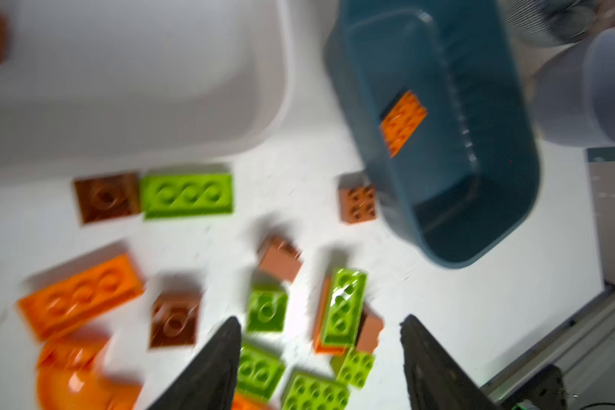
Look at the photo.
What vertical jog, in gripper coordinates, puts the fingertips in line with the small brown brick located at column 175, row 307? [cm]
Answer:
Move the gripper 6.9 centimeters down.
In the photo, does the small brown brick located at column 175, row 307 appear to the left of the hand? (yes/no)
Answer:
yes
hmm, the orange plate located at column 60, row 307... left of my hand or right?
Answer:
Left, no doubt.
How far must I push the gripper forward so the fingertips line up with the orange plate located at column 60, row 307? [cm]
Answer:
Close to 5.7 centimeters.
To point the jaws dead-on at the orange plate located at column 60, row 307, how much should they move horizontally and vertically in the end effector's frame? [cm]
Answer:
Go 17.9 centimeters left and 5.7 centimeters down.
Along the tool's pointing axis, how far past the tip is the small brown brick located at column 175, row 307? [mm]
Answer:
Around 66 millimeters to go.
